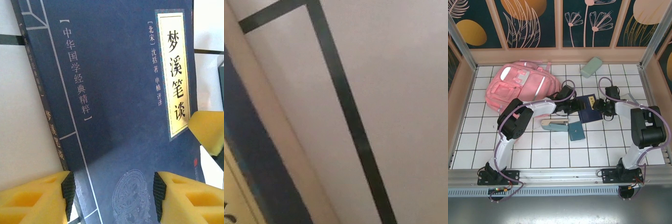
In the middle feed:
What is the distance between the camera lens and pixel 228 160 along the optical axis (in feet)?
0.32

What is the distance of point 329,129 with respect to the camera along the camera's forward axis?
9.9cm

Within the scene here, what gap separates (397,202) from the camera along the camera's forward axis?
94mm

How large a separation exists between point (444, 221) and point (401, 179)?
1.4 cm

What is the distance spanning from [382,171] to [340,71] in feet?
0.09

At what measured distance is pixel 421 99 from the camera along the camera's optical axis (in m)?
0.09

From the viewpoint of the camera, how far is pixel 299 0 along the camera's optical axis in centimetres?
9.9

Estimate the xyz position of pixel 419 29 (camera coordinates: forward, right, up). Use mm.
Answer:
(90, 19, 19)

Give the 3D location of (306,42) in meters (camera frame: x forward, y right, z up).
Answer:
(0.099, -0.008, 0.018)

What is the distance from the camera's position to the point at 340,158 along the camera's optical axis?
9.8 centimetres

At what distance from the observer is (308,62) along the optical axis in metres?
0.10

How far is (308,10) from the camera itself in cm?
9.8

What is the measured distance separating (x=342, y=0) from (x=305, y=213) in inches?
2.07

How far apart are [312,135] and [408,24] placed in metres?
0.04

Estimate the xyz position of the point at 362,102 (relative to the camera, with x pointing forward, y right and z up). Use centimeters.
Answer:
(9.5, 0.6, 0.2)

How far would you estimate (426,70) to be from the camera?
9.0cm
